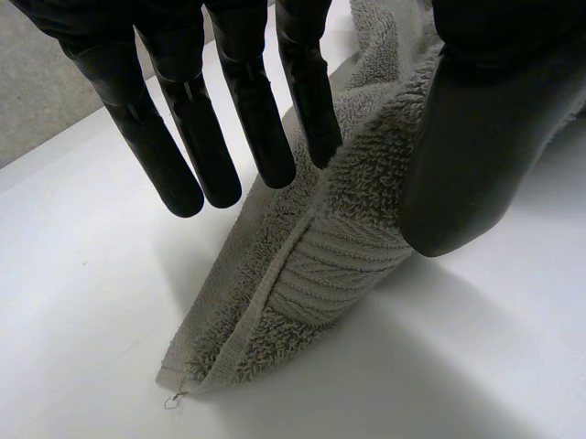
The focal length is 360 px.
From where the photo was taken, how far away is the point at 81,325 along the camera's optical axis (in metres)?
0.196

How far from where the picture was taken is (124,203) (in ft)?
0.913

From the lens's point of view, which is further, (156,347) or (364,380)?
(156,347)

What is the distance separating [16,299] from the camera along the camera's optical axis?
23.2 cm

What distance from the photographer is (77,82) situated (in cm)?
55.3

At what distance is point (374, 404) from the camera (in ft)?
0.425

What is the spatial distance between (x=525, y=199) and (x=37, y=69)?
63.7 centimetres

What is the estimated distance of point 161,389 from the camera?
157mm

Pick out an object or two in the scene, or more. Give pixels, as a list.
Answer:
- towel (320,275)

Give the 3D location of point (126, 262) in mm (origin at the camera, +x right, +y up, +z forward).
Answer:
(-104, -25, 223)

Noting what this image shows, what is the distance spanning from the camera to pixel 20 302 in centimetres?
22.8

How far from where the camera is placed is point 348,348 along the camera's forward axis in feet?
0.476

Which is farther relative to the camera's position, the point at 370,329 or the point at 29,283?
the point at 29,283

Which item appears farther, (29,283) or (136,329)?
(29,283)

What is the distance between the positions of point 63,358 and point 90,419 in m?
0.044

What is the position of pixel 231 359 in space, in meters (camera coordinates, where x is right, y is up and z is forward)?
(-0.025, -0.056, 0.145)

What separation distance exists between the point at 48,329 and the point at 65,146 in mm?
337

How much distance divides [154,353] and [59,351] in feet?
0.197
